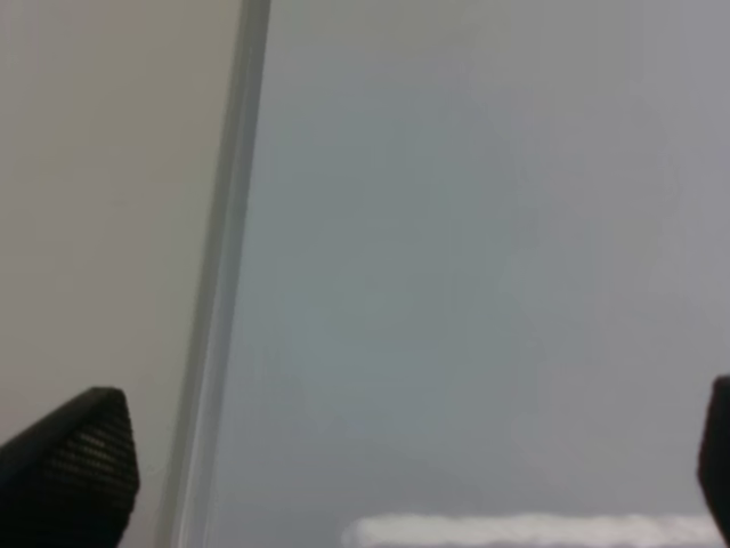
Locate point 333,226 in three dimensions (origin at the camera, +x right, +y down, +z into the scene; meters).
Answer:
(-0.019, -0.028, 0.443)

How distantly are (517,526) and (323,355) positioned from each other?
140 millimetres

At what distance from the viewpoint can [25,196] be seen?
0.469 meters

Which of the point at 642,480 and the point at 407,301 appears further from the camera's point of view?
the point at 407,301

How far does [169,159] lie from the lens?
476 mm

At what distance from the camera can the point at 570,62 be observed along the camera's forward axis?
0.486m

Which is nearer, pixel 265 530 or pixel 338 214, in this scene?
pixel 265 530

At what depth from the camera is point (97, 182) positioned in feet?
1.545

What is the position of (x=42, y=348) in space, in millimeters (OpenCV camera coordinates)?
(-194, 48, 423)

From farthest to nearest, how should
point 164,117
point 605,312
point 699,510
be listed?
point 164,117, point 605,312, point 699,510

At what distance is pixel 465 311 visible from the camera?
414 mm

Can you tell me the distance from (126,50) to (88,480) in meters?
0.475

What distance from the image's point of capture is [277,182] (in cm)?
45.9

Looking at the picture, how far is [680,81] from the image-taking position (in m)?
0.473

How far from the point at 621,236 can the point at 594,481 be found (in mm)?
148

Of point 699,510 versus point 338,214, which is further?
point 338,214

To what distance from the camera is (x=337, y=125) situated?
47.5 cm

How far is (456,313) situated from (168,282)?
0.181m

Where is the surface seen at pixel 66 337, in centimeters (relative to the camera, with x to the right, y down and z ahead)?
(-18.1, 4.1, 42.6)

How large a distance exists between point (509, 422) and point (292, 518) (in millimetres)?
128

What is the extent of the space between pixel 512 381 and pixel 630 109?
20.7 centimetres

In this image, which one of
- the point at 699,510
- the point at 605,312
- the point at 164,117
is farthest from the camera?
the point at 164,117

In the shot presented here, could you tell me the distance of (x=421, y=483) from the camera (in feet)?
1.229
